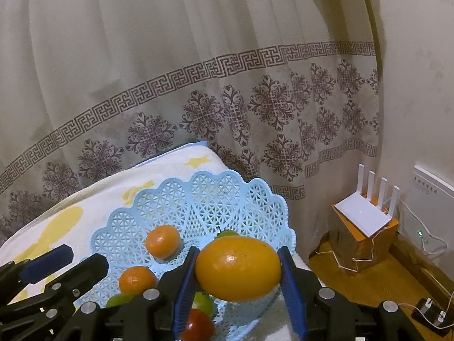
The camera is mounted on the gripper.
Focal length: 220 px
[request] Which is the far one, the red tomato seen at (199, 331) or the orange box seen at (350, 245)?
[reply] The orange box is further away.
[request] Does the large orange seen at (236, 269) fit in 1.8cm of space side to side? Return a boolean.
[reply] false
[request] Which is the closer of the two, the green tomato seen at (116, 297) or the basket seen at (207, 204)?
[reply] The nearer one is the green tomato.
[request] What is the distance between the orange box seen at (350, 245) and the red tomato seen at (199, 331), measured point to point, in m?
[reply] Estimated: 0.820m.
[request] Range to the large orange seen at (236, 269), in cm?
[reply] It's about 9.5cm away.
